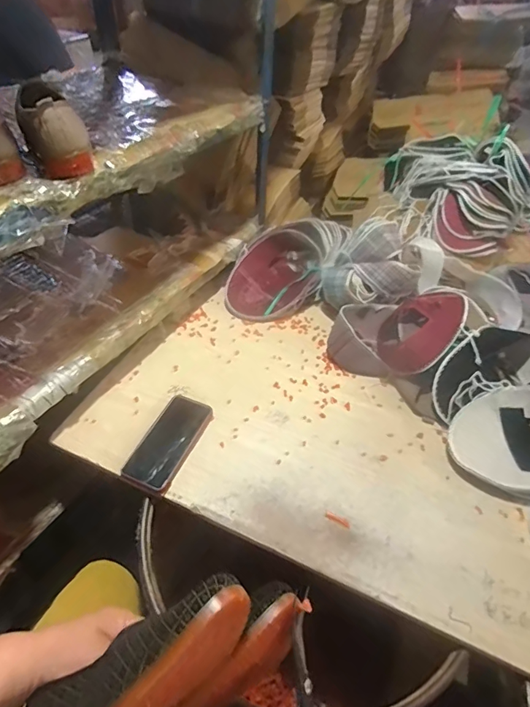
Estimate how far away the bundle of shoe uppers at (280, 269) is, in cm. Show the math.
Edges: (310, 218), (250, 321)
Actual size across the view ≈ 26.2 cm
Size in pixels = sqrt((310 - 250)^2 + (321 - 218)^2) = 119 px
Focal length ≈ 430 px
Distance from the camera = focal length * actual size / size in pixels = 430 * 26.2 / 119 = 94.7 cm
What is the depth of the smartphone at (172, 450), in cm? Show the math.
Edges: (194, 401), (139, 487)
Actual size across the view ≈ 16.5 cm
Size in pixels = sqrt((194 - 139)^2 + (487 - 401)^2) = 102 px
Distance from the camera = focal length * actual size / size in pixels = 430 * 16.5 / 102 = 69.6 cm
